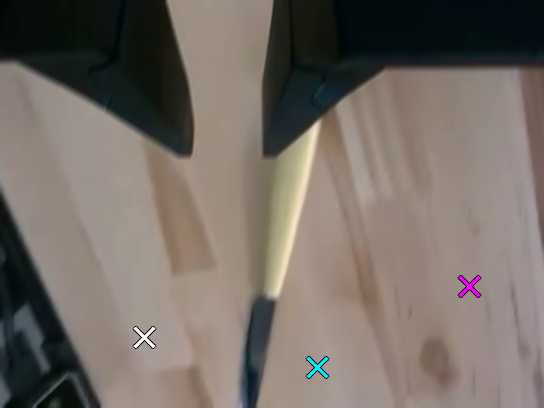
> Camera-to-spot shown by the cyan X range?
About 24.3 centimetres
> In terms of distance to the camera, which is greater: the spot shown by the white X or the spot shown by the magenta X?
The spot shown by the white X
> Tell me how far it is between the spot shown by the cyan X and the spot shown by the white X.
About 12.2 centimetres
